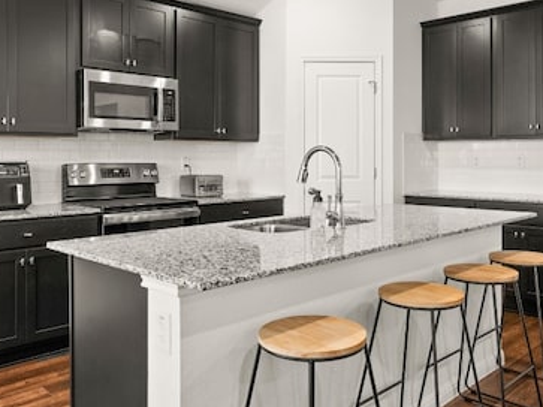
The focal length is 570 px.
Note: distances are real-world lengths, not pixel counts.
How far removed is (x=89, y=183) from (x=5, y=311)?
1179 mm

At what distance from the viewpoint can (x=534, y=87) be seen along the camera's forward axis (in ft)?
14.8

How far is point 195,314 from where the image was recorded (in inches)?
70.4

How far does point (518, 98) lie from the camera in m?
4.62

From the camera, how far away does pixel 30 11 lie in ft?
12.2

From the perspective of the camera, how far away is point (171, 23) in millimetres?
4503

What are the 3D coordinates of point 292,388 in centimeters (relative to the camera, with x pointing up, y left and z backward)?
(-67, -8, -212)

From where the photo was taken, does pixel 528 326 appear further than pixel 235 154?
No

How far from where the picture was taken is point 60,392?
3.10 metres

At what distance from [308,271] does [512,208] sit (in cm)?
288

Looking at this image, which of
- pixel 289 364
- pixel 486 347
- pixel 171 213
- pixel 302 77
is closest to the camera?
pixel 289 364

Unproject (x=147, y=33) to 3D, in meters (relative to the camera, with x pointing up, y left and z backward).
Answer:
(1.32, 0.96, -4.35)

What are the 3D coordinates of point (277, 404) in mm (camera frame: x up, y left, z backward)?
(-714, -23, -2073)

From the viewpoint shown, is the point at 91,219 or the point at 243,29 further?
the point at 243,29

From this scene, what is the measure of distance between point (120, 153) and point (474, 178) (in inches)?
127

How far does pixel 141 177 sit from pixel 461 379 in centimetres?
282

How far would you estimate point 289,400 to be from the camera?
2.12 m

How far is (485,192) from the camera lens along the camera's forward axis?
16.8ft

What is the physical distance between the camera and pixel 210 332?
72.3 inches

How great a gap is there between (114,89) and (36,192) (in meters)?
0.93

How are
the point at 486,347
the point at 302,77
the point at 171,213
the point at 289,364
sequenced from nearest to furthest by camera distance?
1. the point at 289,364
2. the point at 486,347
3. the point at 171,213
4. the point at 302,77

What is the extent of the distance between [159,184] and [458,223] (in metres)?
2.78

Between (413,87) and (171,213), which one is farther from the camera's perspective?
(413,87)
